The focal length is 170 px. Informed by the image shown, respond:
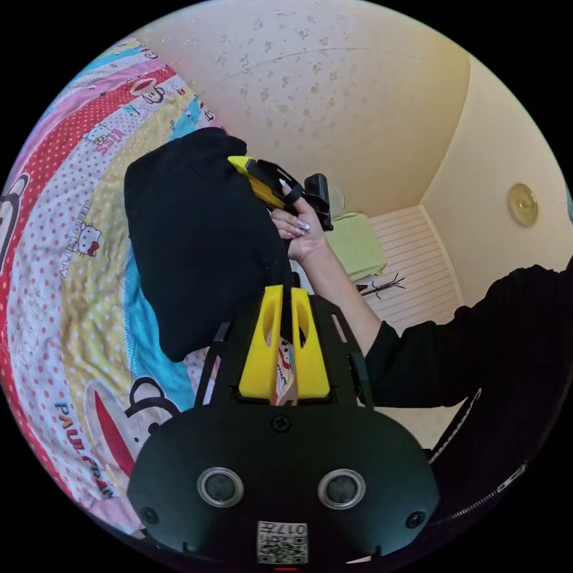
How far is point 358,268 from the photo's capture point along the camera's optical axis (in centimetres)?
226.4

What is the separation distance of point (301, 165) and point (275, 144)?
357 millimetres

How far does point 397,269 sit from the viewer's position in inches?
93.64

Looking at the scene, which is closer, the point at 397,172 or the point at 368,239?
the point at 397,172

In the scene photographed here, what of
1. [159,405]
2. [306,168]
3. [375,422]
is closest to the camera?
[375,422]

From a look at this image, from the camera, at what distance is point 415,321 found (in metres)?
2.236

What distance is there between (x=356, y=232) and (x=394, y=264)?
83.5 cm

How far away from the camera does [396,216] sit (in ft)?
8.079

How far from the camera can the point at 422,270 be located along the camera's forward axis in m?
2.261

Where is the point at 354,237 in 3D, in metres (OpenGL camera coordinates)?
(0.992, 0.798, -2.306)

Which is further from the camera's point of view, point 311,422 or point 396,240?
point 396,240

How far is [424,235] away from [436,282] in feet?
2.727

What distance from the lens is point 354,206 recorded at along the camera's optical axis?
2.194m

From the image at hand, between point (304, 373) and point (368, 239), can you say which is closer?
point (304, 373)

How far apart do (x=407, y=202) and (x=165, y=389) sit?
346.2 cm

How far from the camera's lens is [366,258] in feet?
7.428

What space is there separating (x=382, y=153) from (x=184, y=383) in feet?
7.506

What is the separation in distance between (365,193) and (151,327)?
8.339ft

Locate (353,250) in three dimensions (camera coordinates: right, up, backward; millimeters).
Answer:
(946, 601, -2294)

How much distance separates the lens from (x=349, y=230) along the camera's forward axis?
2323mm

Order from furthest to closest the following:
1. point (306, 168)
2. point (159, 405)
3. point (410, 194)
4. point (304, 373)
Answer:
point (410, 194), point (306, 168), point (159, 405), point (304, 373)

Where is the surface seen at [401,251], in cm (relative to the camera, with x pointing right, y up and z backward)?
(189.1, 67.2, -239.2)

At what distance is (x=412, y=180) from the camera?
167.4cm
